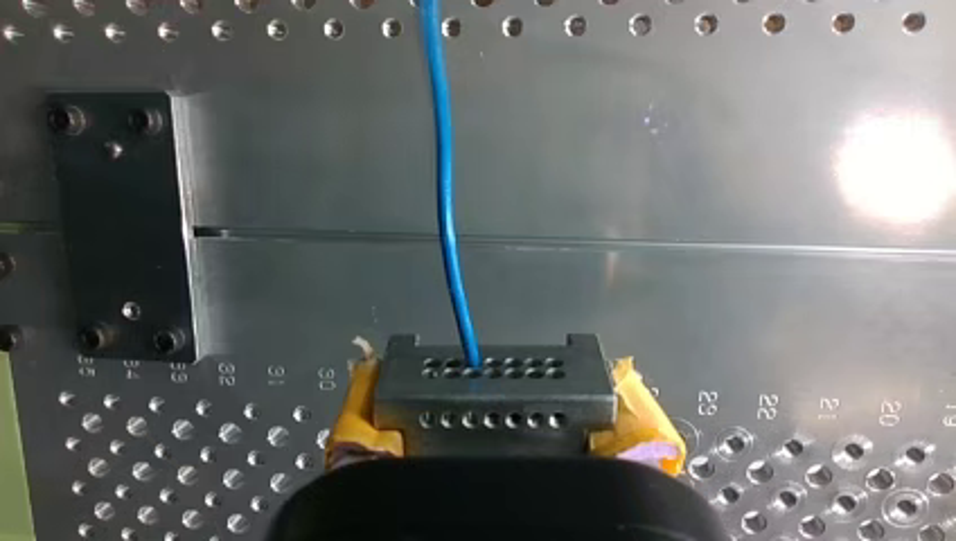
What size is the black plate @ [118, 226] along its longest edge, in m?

0.098

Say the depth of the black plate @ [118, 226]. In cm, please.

25.1

